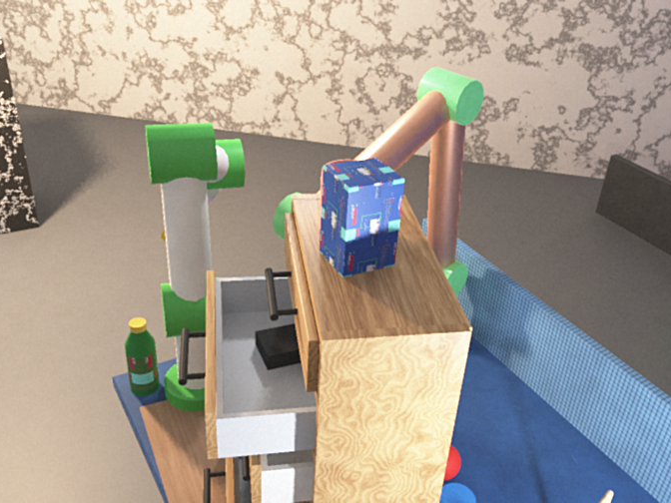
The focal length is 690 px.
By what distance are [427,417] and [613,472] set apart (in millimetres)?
602

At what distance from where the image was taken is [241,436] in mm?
833

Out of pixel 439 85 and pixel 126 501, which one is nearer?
pixel 439 85

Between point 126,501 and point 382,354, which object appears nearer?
point 382,354

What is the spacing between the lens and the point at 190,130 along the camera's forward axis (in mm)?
1127

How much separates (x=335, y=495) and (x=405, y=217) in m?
0.39

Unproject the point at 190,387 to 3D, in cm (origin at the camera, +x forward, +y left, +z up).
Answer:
(132.6, 27.2, -25.6)

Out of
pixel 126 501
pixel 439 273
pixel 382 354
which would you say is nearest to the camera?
pixel 382 354

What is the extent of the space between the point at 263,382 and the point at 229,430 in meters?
0.14

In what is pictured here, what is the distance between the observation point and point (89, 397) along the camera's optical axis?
7.613 feet

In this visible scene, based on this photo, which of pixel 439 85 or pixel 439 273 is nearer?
pixel 439 273

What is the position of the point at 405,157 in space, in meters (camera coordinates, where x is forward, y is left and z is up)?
(1.197, -0.122, 0.163)

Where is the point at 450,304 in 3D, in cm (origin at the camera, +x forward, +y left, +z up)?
(81.2, -13.6, -6.3)

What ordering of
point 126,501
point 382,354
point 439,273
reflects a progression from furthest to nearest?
point 126,501, point 439,273, point 382,354

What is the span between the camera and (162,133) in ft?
3.66

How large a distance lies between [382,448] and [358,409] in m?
0.08

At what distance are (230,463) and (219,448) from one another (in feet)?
0.93

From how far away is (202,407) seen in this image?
1319 mm

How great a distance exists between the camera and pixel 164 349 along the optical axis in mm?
2542

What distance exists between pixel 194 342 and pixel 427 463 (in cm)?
55.3

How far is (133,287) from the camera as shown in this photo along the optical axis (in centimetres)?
286.4

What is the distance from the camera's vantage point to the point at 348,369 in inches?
30.34

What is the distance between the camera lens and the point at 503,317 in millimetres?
1452
